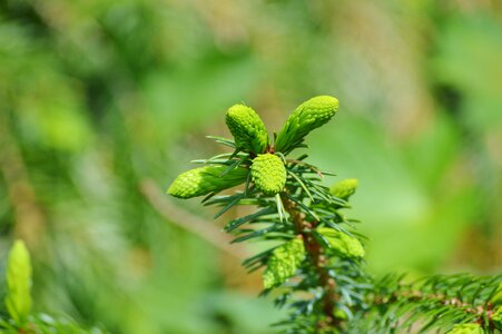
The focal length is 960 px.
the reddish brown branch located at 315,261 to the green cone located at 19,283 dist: 10.1 centimeters
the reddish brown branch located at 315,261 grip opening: 0.5 centimeters
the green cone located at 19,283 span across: 0.8 centimeters
